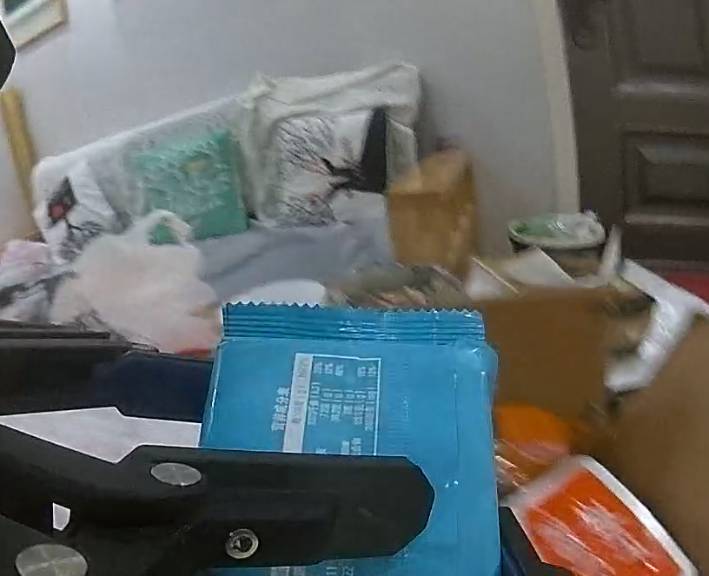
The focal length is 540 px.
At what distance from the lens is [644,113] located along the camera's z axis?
172.8cm

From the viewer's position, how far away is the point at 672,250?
1.875 m

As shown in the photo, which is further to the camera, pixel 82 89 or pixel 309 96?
pixel 82 89

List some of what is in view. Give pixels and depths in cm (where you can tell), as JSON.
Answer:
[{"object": "blue snack bag", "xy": [347, 568], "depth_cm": 8.6}, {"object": "orange packet", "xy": [603, 542]}]

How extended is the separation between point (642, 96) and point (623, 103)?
0.087 m

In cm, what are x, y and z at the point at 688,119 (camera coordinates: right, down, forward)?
(125.6, -69.3, 167.8)

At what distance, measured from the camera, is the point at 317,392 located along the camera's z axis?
114 mm

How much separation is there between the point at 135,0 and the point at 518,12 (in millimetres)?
1464

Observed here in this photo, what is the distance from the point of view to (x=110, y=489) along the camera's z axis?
0.190ft

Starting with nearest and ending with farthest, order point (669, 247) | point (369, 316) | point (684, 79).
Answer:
point (369, 316) → point (684, 79) → point (669, 247)

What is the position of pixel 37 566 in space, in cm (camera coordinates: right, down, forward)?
(-3.2, 2.7, 4.1)

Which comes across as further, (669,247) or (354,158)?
(669,247)

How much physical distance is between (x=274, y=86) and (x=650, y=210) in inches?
57.79

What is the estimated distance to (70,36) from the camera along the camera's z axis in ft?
6.476

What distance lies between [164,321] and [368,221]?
40.17 inches

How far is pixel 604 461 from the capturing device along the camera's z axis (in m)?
0.223

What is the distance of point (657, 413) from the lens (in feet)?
0.655

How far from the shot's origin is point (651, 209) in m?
1.851
